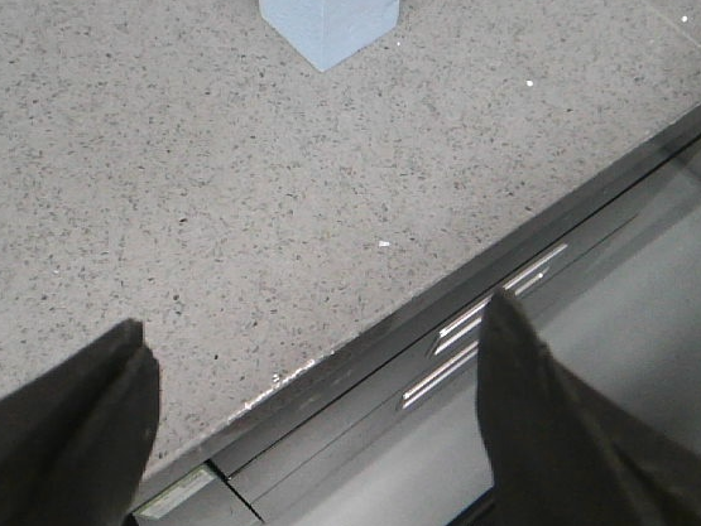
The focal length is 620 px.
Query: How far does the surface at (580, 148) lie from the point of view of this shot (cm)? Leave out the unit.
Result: 34.3
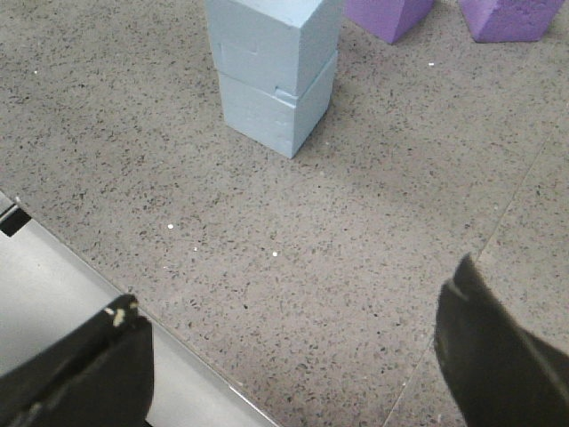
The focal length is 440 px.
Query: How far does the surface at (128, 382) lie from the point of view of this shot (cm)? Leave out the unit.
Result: 10.3
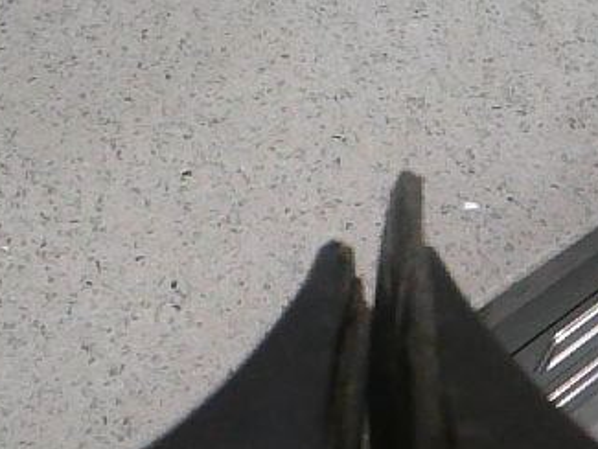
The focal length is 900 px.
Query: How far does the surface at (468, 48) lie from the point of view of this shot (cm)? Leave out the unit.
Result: 34.6
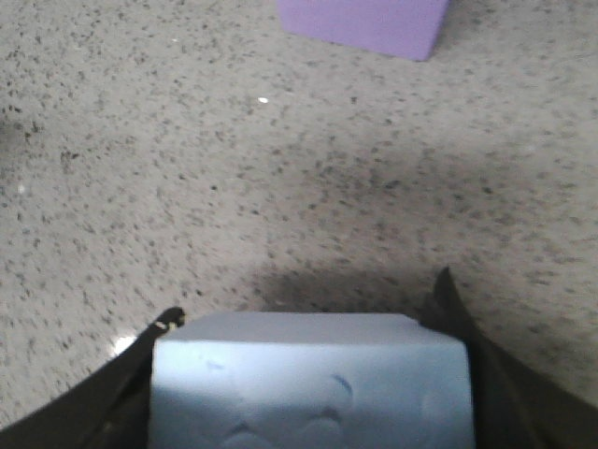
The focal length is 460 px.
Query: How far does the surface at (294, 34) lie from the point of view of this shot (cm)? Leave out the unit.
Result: 19.0
